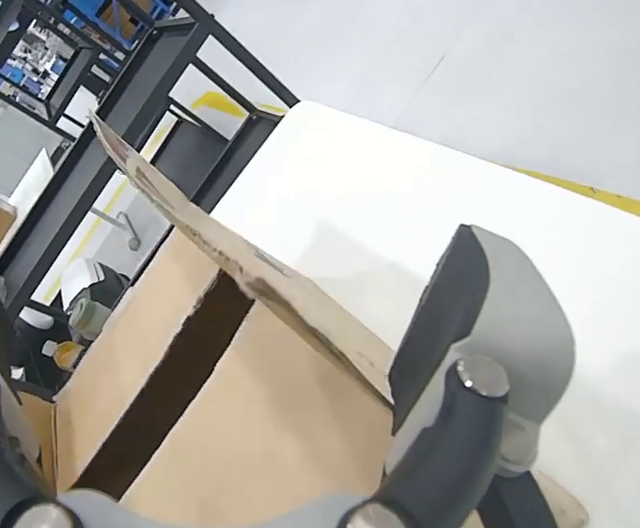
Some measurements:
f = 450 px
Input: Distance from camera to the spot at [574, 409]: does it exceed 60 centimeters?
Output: no
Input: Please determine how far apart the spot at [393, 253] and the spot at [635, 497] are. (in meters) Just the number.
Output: 0.229
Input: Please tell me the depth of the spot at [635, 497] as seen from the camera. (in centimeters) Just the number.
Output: 26.3
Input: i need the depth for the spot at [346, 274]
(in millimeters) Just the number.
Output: 461
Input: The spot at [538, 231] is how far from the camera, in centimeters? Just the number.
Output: 34.7
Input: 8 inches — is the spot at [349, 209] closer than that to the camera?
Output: no
